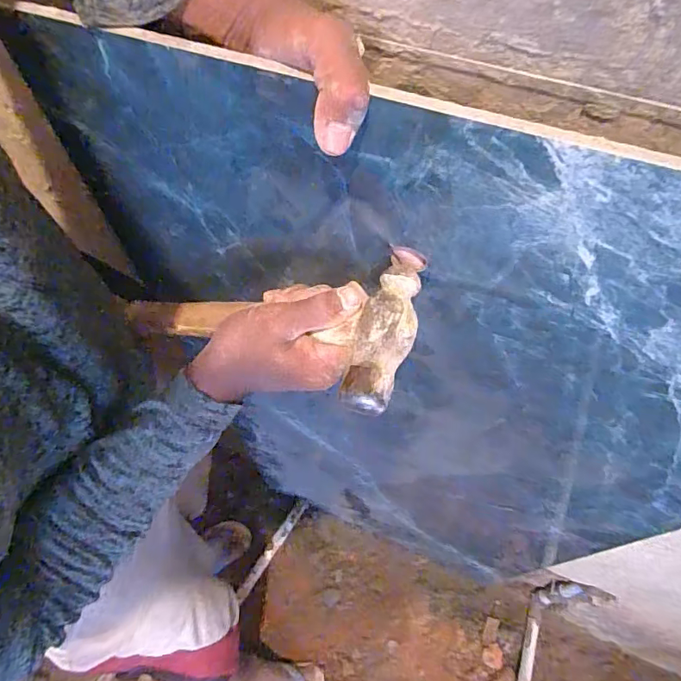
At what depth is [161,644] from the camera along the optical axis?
0.615m

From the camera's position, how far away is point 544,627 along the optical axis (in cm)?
119.9

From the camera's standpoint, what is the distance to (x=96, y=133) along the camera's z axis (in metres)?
0.343

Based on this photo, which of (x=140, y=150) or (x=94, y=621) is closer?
(x=140, y=150)

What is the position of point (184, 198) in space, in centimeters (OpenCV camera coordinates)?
(-11.8, -10.8, 36.6)

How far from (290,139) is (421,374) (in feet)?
0.814

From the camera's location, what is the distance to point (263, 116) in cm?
27.3

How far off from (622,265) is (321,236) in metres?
0.184

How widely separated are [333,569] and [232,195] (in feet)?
3.671

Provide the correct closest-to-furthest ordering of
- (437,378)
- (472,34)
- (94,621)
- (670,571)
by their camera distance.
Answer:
1. (472,34)
2. (437,378)
3. (94,621)
4. (670,571)

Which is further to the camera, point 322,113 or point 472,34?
point 472,34

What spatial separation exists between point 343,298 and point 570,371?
6.83 inches

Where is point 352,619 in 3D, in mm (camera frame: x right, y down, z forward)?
(28, 664, 1149)

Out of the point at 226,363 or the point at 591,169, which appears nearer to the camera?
the point at 591,169

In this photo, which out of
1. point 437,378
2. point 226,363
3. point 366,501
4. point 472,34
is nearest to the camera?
point 472,34

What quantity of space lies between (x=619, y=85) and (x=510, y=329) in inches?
6.02

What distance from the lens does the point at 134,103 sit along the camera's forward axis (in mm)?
306

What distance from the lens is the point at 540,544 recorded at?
72.4 centimetres

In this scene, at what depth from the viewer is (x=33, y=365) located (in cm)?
27.8

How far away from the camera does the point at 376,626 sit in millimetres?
1142

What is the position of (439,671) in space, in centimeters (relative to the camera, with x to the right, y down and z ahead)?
(23.0, 77.2, 112.5)

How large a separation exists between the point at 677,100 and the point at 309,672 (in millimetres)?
1256

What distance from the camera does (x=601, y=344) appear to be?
1.015 feet
